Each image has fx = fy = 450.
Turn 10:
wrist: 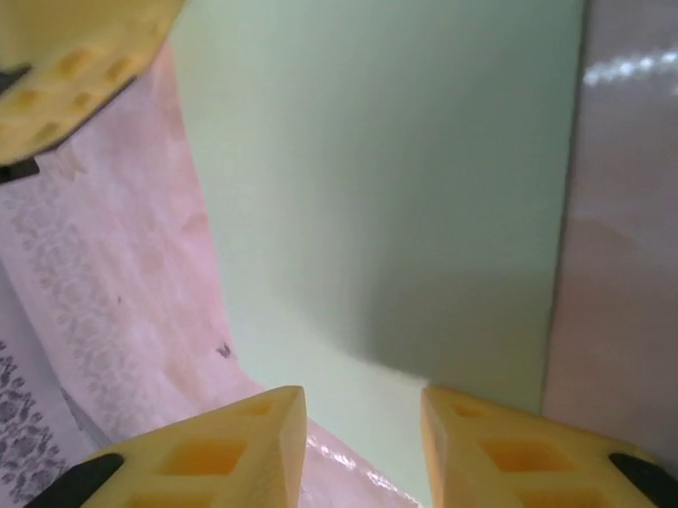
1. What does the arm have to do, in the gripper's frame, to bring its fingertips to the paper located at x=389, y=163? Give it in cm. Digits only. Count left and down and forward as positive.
[-0.3, -5.0, 0.5]
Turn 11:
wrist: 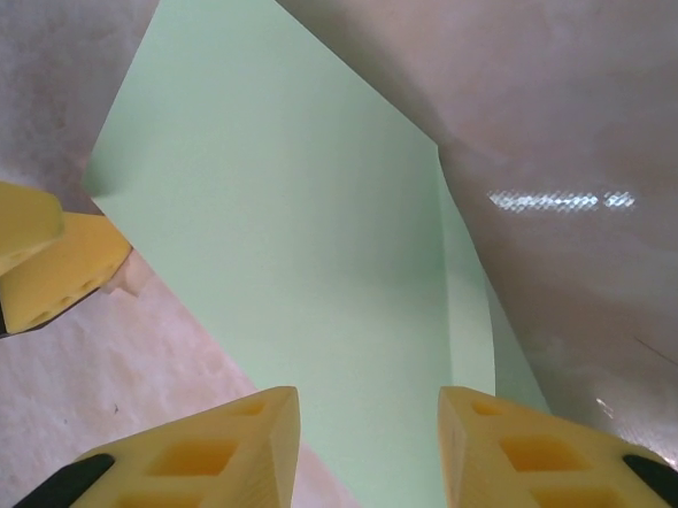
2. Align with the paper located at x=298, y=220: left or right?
left
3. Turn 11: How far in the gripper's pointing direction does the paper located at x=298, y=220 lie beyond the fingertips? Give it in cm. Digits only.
4.8
